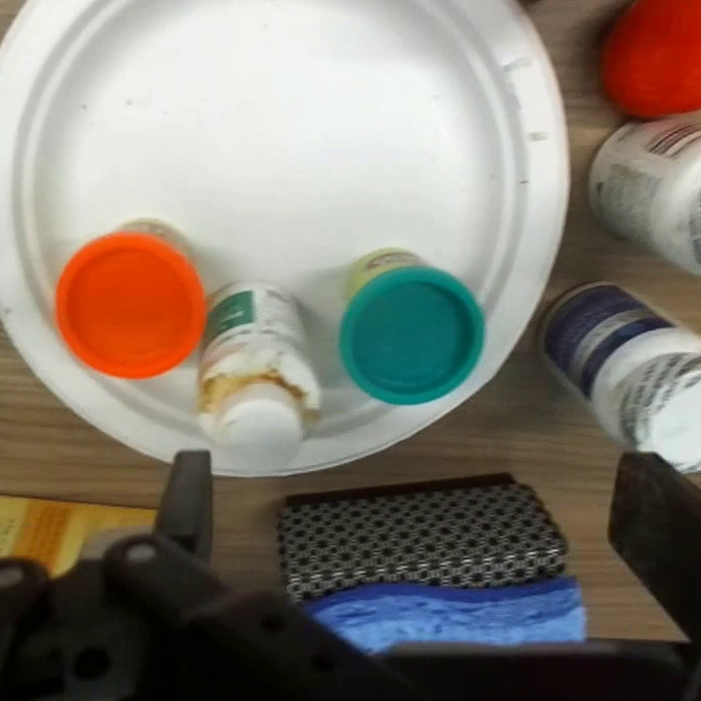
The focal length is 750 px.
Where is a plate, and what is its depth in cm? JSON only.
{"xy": [280, 123], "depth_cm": 28.3}
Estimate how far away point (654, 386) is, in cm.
25.0
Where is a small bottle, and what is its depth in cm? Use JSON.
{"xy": [259, 354], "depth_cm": 24.1}
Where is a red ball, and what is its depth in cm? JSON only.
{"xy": [680, 54], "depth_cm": 24.0}
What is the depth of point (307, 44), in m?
0.271
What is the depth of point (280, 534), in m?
0.325
